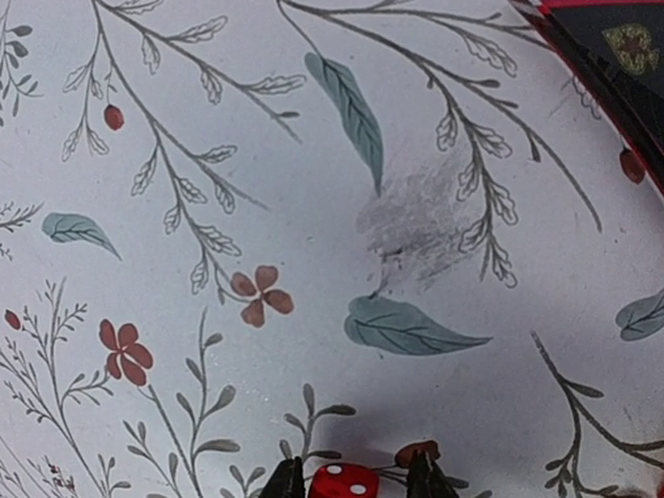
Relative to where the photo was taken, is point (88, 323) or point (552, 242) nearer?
point (552, 242)

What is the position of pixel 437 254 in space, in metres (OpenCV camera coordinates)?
(0.022, 0.001, 0.094)

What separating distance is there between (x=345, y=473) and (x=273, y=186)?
69 millimetres

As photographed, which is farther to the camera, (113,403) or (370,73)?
(113,403)

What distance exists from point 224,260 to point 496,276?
62 millimetres

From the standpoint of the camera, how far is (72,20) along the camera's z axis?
107 mm

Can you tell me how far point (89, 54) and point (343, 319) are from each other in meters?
0.102

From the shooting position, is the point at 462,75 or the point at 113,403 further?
the point at 113,403

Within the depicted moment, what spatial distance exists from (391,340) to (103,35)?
0.369 feet

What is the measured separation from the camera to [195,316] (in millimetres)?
107

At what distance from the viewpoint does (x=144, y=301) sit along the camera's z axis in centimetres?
11.0

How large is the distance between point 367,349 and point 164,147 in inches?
2.74

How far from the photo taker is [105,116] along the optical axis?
0.352 feet

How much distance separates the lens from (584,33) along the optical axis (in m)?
0.078

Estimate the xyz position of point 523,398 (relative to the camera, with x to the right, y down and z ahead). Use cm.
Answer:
(4.4, 3.5, 9.3)

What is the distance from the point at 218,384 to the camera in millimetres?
108

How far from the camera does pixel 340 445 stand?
0.337 feet

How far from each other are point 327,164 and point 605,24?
0.233 ft

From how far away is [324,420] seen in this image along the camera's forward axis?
103 mm

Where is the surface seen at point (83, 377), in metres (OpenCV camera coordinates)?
(-0.076, 0.039, 0.118)

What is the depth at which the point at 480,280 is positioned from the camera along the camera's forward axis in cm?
9.2
